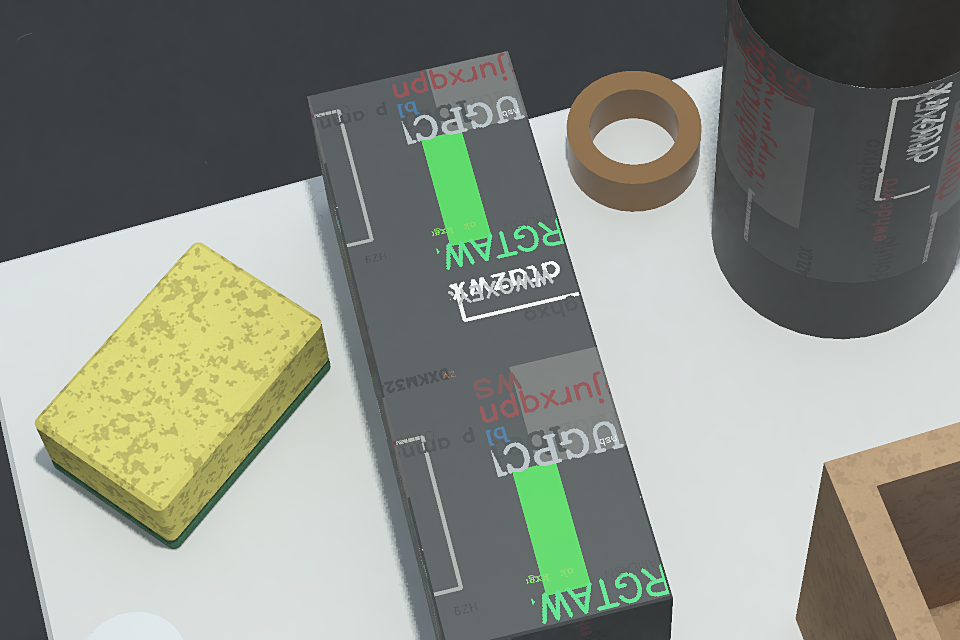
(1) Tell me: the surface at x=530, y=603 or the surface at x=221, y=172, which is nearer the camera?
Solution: surface at x=530, y=603
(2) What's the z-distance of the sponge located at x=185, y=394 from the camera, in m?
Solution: 0.806
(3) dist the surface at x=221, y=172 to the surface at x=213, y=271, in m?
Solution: 0.849
